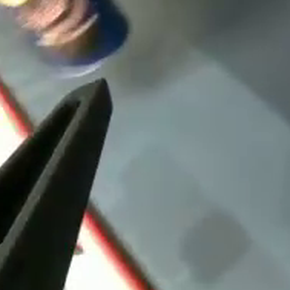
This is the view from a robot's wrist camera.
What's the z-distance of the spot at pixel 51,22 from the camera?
32.9 centimetres
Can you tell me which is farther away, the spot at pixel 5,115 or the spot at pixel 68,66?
The spot at pixel 5,115
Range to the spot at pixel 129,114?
40.9 centimetres
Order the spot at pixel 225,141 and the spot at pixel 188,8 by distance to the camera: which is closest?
The spot at pixel 225,141
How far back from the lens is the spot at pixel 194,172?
36.2 centimetres
